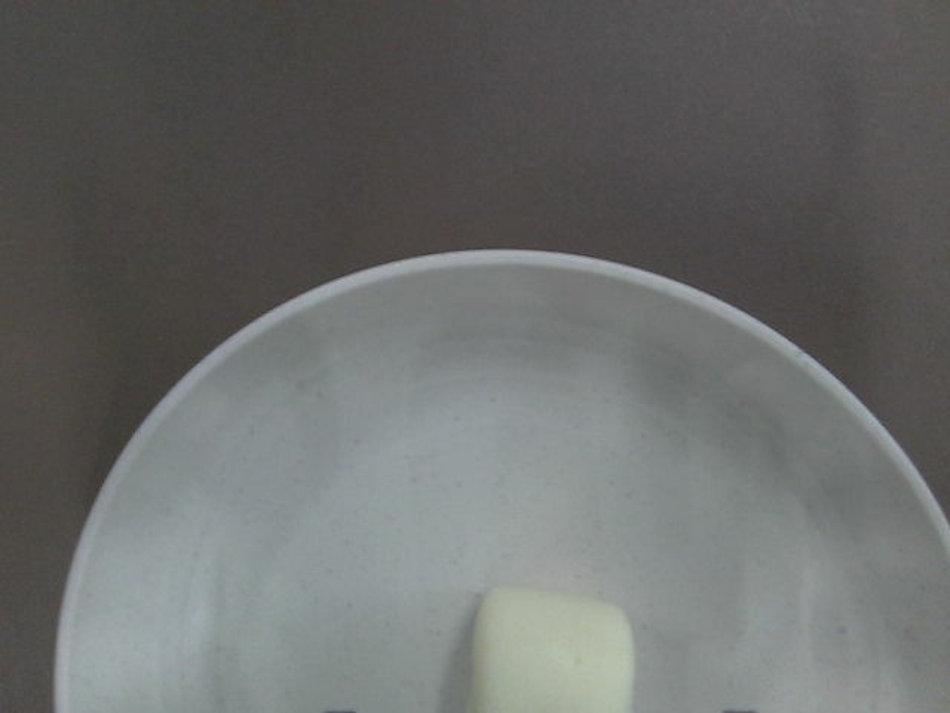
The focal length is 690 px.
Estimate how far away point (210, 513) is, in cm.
16.3
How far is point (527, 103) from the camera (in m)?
0.17
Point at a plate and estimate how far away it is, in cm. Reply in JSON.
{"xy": [440, 430], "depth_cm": 16.8}
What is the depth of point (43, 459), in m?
0.18
